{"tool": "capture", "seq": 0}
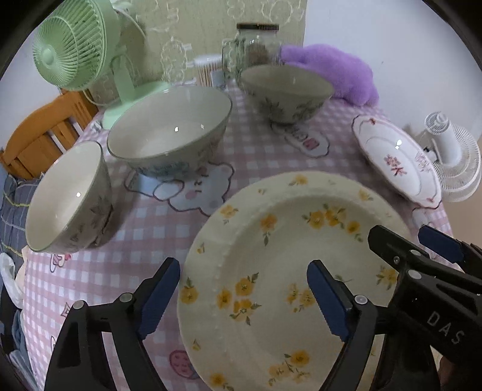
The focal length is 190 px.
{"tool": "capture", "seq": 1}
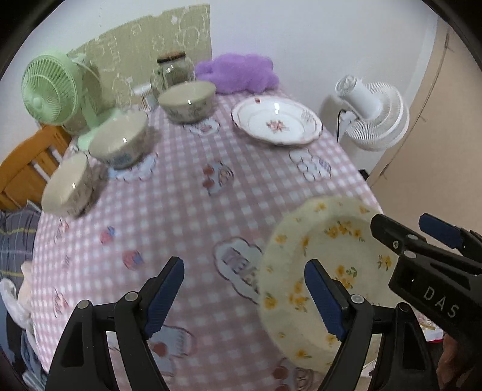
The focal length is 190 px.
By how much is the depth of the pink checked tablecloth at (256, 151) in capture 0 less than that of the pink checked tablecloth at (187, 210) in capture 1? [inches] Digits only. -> 1.4
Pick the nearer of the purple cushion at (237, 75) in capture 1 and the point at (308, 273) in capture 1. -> point at (308, 273) in capture 1
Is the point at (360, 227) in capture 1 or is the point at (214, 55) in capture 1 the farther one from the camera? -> point at (214, 55) in capture 1
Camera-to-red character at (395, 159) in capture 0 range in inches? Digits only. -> 8.0
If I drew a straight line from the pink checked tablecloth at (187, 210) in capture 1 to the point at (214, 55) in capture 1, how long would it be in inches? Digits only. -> 18.1
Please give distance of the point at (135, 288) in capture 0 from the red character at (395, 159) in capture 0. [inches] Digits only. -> 14.3
